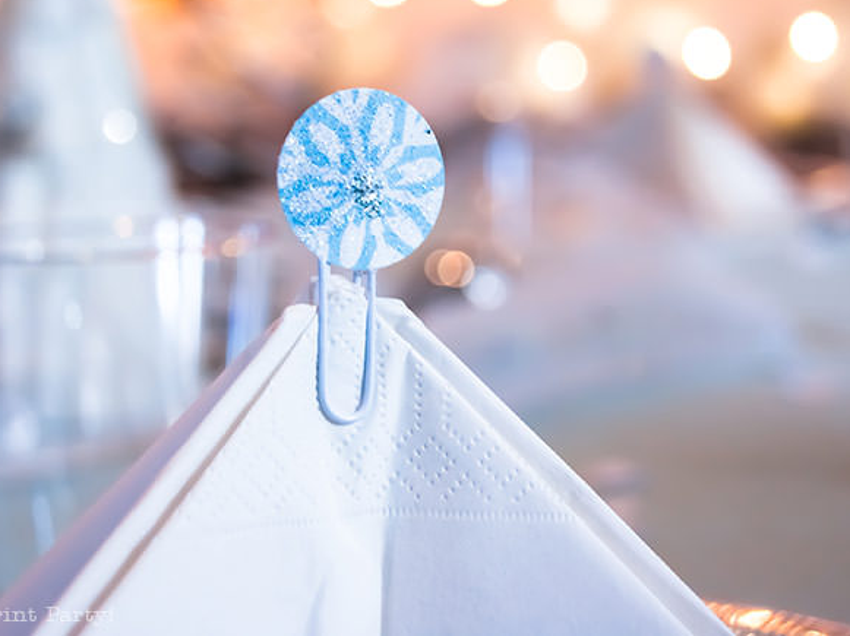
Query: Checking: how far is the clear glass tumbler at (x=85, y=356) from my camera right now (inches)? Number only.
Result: 17.2
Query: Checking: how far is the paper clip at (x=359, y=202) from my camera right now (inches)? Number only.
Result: 10.1
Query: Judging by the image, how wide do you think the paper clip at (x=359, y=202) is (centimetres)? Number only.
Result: 2.5
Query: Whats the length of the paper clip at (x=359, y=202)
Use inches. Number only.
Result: 2.1
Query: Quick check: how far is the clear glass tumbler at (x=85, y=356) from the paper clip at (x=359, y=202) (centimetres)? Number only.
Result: 19.8
